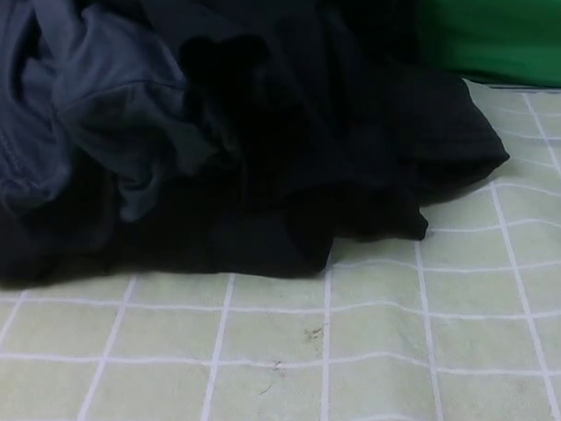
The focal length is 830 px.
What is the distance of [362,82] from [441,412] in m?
0.171

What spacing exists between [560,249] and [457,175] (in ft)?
0.271

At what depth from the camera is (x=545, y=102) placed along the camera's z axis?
23.70 inches

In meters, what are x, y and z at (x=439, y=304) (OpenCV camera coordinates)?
(0.076, 0.045, 0.391)

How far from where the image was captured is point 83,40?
0.377m

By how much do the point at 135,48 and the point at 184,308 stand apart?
0.389 feet

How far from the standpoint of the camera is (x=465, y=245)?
1.435 feet

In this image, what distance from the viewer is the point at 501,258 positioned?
424 mm

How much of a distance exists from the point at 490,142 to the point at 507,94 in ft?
0.489

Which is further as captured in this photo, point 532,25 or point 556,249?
point 532,25

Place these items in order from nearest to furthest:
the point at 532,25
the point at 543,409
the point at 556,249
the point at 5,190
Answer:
the point at 543,409
the point at 5,190
the point at 556,249
the point at 532,25

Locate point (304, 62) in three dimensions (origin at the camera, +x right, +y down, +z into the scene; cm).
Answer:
(1.1, -6.9, 39.4)

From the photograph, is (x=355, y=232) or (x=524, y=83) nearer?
(x=355, y=232)

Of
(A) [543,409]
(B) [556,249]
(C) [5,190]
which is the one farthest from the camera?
(B) [556,249]

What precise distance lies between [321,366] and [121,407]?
0.276ft

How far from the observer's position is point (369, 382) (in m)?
0.339

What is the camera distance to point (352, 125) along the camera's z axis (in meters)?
0.412

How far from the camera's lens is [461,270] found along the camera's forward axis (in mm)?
418

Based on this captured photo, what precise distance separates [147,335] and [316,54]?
0.503ft

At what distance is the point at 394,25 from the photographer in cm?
53.7

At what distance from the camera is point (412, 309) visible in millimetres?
386

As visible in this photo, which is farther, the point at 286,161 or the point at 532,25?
the point at 532,25

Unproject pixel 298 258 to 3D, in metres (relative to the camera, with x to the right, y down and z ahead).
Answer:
(0.009, 0.023, 0.404)
